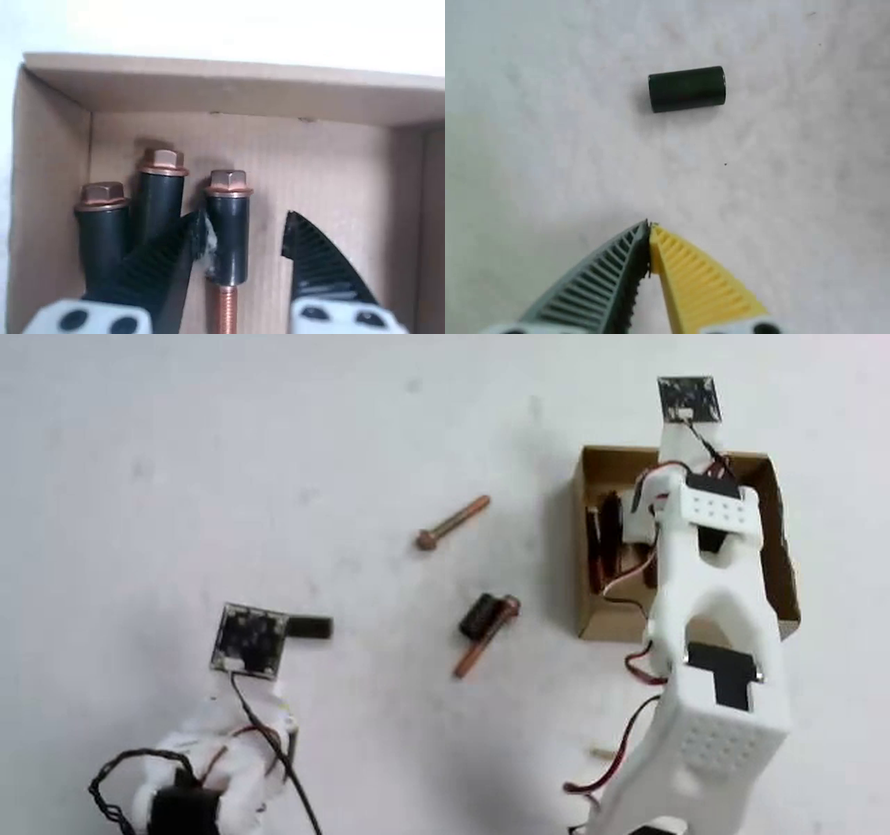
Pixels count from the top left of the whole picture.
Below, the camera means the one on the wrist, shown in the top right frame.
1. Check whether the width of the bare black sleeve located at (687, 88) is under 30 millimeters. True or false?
true
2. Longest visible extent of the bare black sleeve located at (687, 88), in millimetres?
about 34 millimeters
